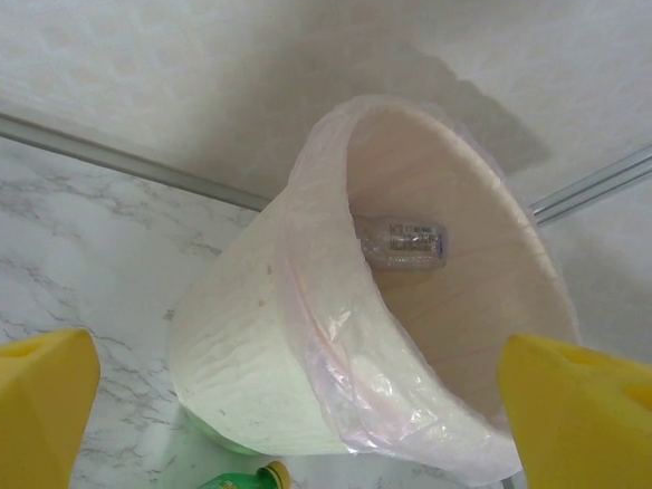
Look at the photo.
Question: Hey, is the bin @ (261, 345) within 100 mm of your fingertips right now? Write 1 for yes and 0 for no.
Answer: 0

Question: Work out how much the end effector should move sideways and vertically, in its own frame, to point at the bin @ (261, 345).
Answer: 26 mm left, 155 mm down

